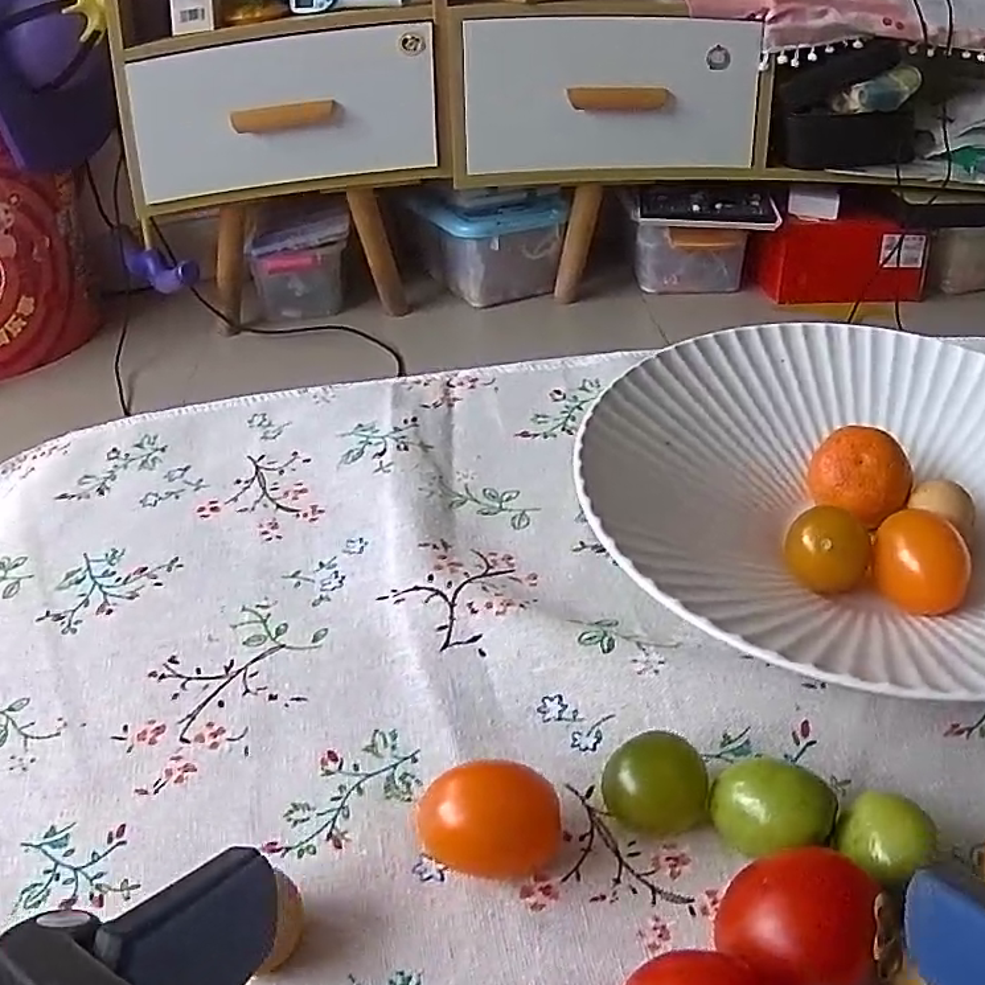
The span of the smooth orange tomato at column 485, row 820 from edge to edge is 3.6 centimeters.
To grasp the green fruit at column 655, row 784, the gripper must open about 2.8 centimeters.
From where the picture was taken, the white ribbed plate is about 34.4 centimeters away.
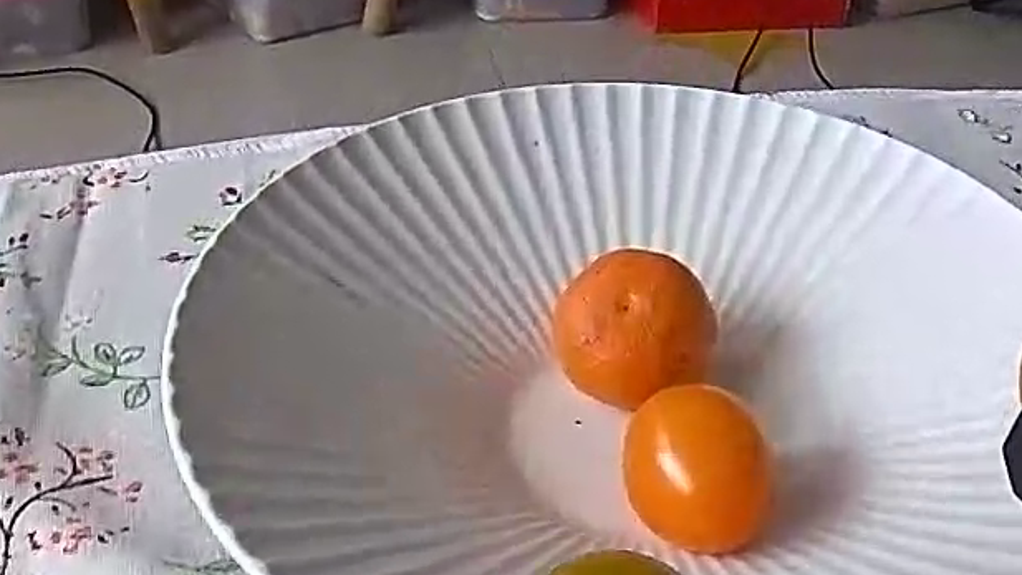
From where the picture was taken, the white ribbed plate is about 25.9 centimeters away.
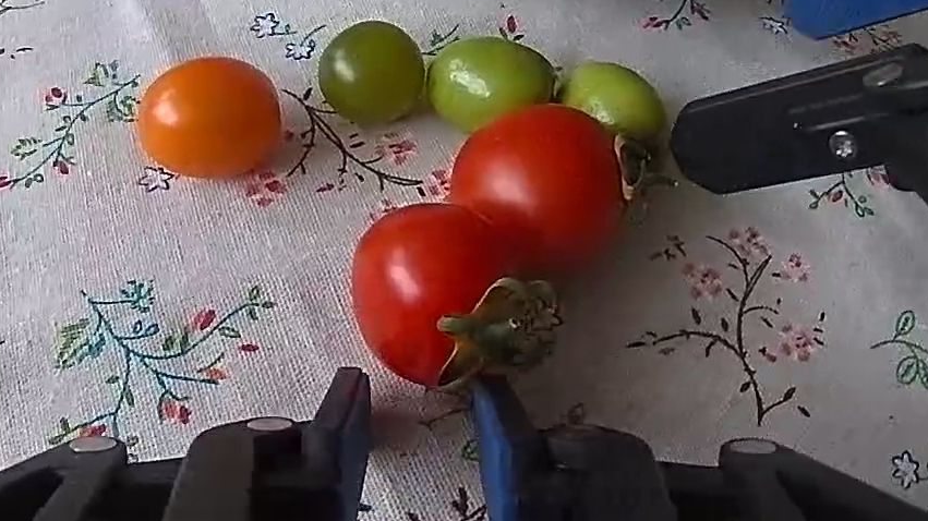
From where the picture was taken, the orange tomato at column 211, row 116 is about 18.8 centimeters away.
